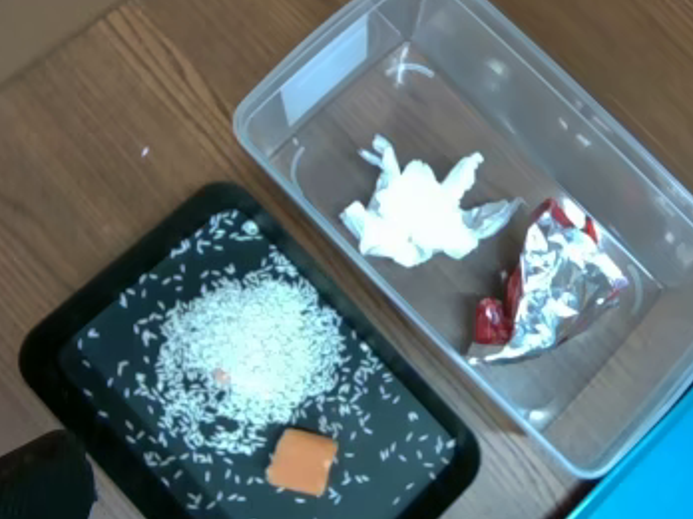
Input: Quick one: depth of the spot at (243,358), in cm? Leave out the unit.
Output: 47.1
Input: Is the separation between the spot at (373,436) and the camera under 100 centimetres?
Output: yes
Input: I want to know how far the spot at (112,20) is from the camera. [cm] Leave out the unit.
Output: 51.3
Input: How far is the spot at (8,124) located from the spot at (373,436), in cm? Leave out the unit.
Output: 35.4
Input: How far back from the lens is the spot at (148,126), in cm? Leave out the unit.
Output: 50.1
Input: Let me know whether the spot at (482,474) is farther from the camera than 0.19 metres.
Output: yes
